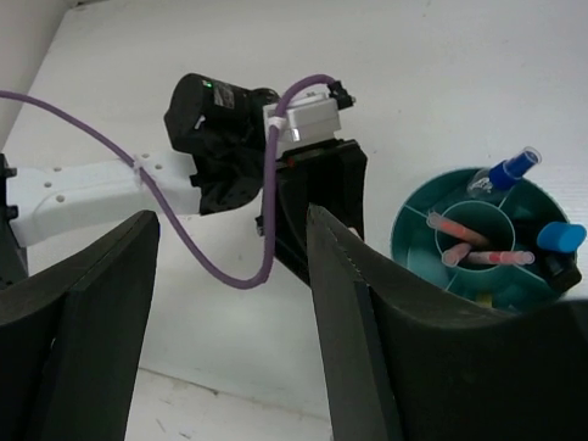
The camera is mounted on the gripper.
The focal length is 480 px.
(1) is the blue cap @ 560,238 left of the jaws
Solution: no
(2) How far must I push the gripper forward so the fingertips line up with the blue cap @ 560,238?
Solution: 4.2 in
